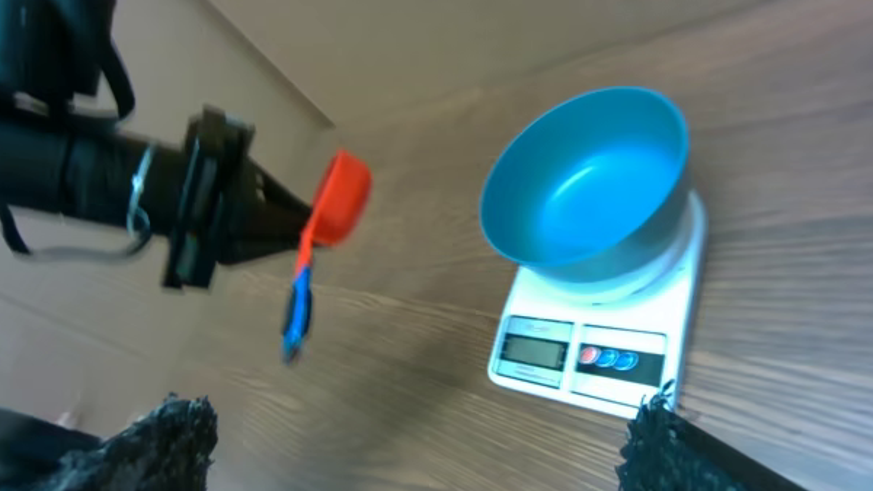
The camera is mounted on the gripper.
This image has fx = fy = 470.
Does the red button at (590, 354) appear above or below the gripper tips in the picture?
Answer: above
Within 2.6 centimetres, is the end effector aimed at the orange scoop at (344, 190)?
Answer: no
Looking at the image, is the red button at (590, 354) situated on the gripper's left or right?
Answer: right
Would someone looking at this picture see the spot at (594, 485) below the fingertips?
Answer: yes
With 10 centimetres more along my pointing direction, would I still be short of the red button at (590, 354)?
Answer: yes
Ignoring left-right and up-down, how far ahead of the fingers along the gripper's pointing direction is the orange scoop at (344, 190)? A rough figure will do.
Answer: about 21 centimetres
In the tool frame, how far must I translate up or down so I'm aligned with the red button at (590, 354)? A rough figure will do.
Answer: down: 15 centimetres
